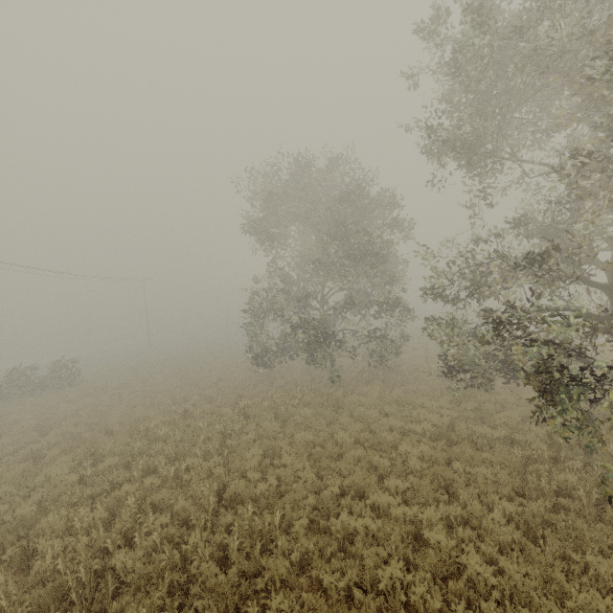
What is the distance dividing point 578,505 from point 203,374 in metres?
23.0

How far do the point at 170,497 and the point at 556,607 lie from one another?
340 inches

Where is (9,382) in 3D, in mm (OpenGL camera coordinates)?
(-23227, -5947, -23938)

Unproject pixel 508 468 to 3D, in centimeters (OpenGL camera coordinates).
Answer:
(532, -429, -809)

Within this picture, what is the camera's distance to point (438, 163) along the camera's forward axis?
1073cm

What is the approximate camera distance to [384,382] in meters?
17.0

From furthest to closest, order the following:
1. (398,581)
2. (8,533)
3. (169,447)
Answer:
(169,447), (8,533), (398,581)

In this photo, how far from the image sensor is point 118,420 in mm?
15648

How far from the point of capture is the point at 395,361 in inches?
822

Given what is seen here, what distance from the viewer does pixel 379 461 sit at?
8.77 meters

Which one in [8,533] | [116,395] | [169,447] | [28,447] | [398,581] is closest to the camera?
[398,581]

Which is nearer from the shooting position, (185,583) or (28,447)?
(185,583)

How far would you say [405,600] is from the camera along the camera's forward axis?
5.07 metres

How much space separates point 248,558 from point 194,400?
13.0 meters

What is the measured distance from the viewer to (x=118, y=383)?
24.9 meters

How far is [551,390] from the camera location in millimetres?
6344

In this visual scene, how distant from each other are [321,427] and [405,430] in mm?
3265

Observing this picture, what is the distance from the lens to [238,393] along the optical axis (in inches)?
662

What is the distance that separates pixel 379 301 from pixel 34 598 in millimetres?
14653

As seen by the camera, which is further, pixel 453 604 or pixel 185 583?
pixel 185 583

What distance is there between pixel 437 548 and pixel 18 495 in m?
12.3

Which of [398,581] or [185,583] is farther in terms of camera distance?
[185,583]
